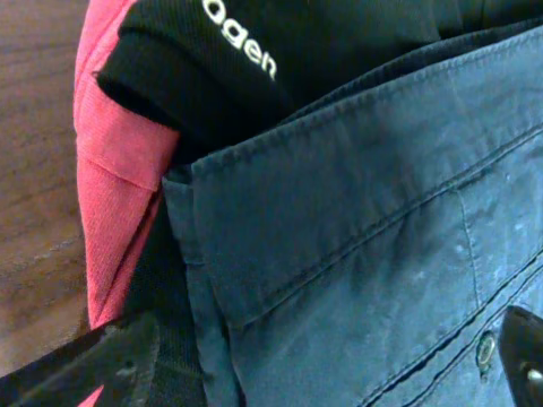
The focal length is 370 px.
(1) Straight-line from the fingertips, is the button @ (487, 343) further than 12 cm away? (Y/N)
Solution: N.
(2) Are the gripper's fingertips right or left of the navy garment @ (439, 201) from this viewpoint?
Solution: Left.
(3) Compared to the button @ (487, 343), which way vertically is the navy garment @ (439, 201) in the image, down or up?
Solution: Up.
